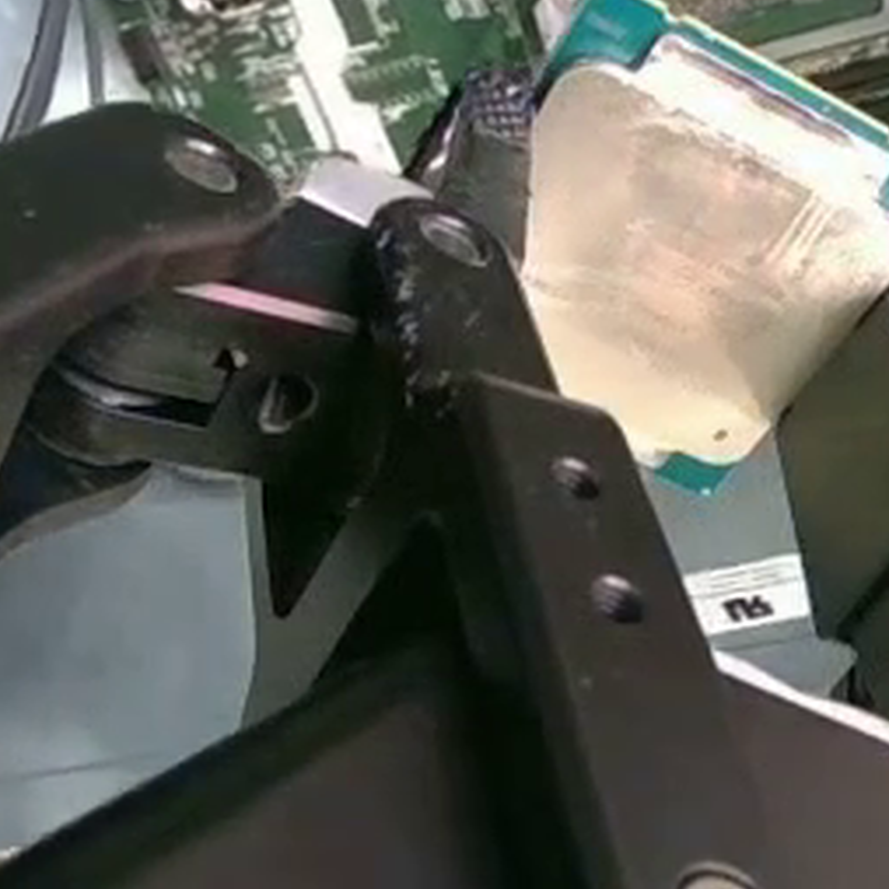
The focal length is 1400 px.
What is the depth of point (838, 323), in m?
0.151
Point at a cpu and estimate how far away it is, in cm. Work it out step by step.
Location: (687, 253)
Opposite edges: (528, 157), (843, 341)
Size in the image = √((843 − 528)² + (341 − 157)²) = 365 px
True size ≈ 4.0 cm
Depth = focal length × true size ÷ size in the image = 1400 × 4.0 ÷ 365 = 15.3 cm
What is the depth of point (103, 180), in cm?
9.6
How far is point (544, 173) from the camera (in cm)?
14.1
